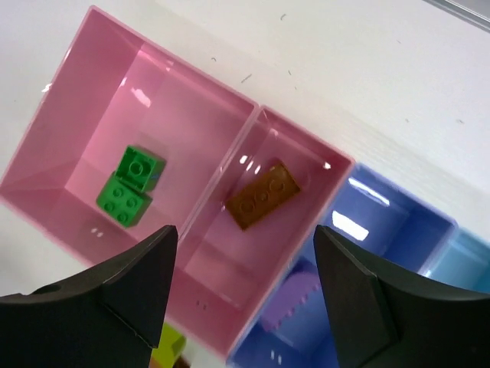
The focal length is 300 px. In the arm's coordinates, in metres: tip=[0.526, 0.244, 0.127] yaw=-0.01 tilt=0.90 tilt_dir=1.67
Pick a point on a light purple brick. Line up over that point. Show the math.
Light purple brick: at (286, 300)
Spot straight below the gripper: (265, 217)
Offset right in the picture ≈ 0.018 m
Offset up in the picture ≈ -0.065 m
Picture right, in the arm's axes = (cos(yaw), sin(yaw)) = (cos(-0.01), sin(-0.01)) = (1.000, -0.010)
Picture up, in the arm's axes = (-sin(yaw), cos(yaw)) = (0.010, 1.000)
Move = offset right × picture right + offset up × picture up = 0.018 × (1.000, -0.010) + (-0.065) × (0.010, 1.000) = (0.017, -0.065) m
Goal = tip + move = (0.526, 0.244) + (0.017, -0.065) = (0.543, 0.179) m
Length of the move = √(0.017² + (-0.065)²) = 0.067 m
Lined up before moving (within 0.02 m)? 0.067 ≥ 0.02, so no
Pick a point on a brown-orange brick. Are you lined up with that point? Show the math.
Brown-orange brick: at (264, 195)
Spot straight below the gripper: (265, 217)
Offset right in the picture ≈ 0.000 m
Offset up in the picture ≈ 0.019 m
Picture right, in the arm's axes = (cos(yaw), sin(yaw)) = (cos(-0.01), sin(-0.01)) = (1.000, -0.010)
Picture up, in the arm's axes = (-sin(yaw), cos(yaw)) = (0.010, 1.000)
Move = offset right × picture right + offset up × picture up = 0.000 × (1.000, -0.010) + 0.019 × (0.010, 1.000) = (0.000, 0.019) m
Goal = tip + move = (0.526, 0.244) + (0.000, 0.019) = (0.526, 0.263) m
Length of the move = √(0.000² + 0.019²) = 0.019 m
Lined up (within 0.02 m)? 0.019 < 0.02, so yes
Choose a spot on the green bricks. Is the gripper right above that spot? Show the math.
Green bricks: at (129, 188)
Spot straight below the gripper: (265, 217)
Offset right in the picture ≈ -0.124 m
Offset up in the picture ≈ 0.027 m
Picture right, in the arm's axes = (cos(yaw), sin(yaw)) = (cos(-0.01), sin(-0.01)) = (1.000, -0.010)
Picture up, in the arm's axes = (-sin(yaw), cos(yaw)) = (0.010, 1.000)
Move = offset right × picture right + offset up × picture up = -0.124 × (1.000, -0.010) + 0.027 × (0.010, 1.000) = (-0.124, 0.028) m
Goal = tip + move = (0.526, 0.244) + (-0.124, 0.028) = (0.402, 0.272) m
Length of the move = √((-0.124)² + 0.028²) = 0.127 m
Lined up (within 0.02 m)? 0.127 ≥ 0.02, so no
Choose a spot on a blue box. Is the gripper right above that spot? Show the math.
Blue box: at (398, 222)
Spot straight below the gripper: (265, 217)
Offset right in the picture ≈ 0.114 m
Offset up in the picture ≈ -0.005 m
Picture right, in the arm's axes = (cos(yaw), sin(yaw)) = (cos(-0.01), sin(-0.01)) = (1.000, -0.010)
Picture up, in the arm's axes = (-sin(yaw), cos(yaw)) = (0.010, 1.000)
Move = offset right × picture right + offset up × picture up = 0.114 × (1.000, -0.010) + (-0.005) × (0.010, 1.000) = (0.114, -0.006) m
Goal = tip + move = (0.526, 0.244) + (0.114, -0.006) = (0.640, 0.238) m
Length of the move = √(0.114² + (-0.006)²) = 0.114 m
Lined up (within 0.02 m)? 0.114 ≥ 0.02, so no
